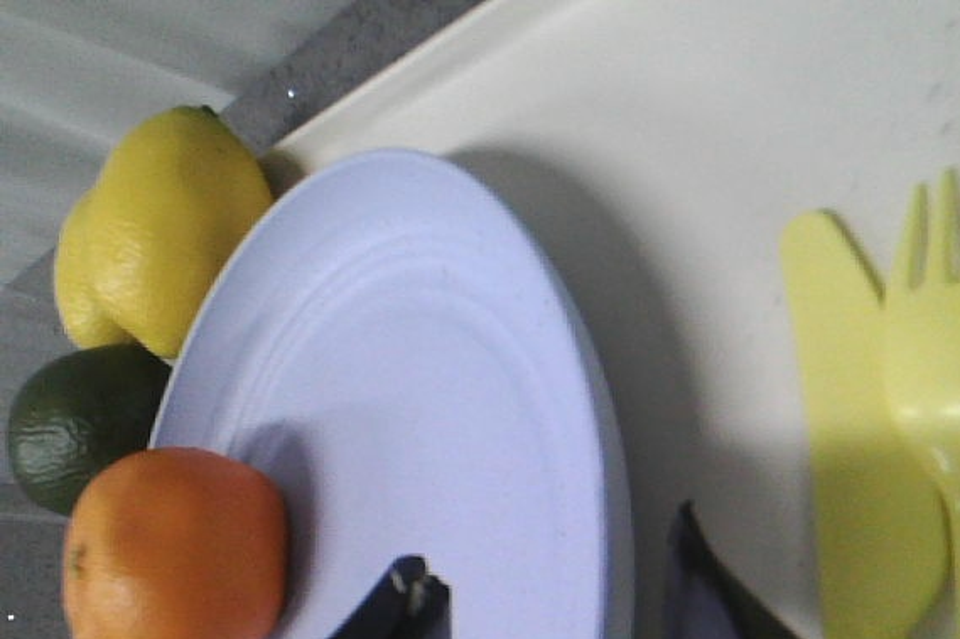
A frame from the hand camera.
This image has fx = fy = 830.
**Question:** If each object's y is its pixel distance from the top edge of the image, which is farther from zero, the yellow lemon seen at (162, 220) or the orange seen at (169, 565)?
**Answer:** the orange

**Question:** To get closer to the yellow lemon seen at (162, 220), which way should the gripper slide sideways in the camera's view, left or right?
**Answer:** left

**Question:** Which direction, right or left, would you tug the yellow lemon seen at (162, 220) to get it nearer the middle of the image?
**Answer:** right

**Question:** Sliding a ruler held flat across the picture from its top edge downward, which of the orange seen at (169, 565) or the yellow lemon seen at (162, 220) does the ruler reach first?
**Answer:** the yellow lemon

